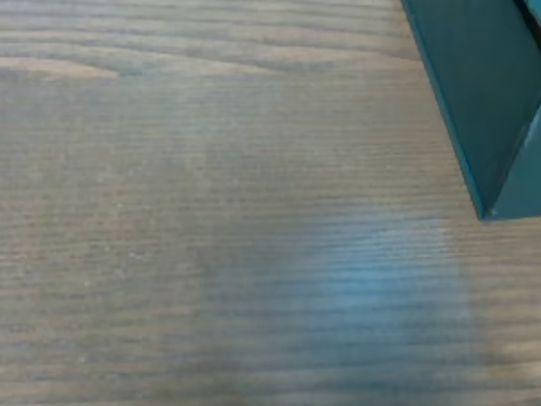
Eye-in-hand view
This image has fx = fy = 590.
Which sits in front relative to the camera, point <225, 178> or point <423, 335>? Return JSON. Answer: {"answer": "point <423, 335>"}
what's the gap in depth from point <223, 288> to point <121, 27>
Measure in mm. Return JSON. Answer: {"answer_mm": 95}
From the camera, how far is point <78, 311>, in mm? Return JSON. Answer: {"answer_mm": 225}
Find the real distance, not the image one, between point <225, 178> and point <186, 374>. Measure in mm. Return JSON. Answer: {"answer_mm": 88}
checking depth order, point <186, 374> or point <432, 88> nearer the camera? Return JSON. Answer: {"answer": "point <186, 374>"}
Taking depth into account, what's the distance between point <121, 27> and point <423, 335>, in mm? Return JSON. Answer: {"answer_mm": 222}
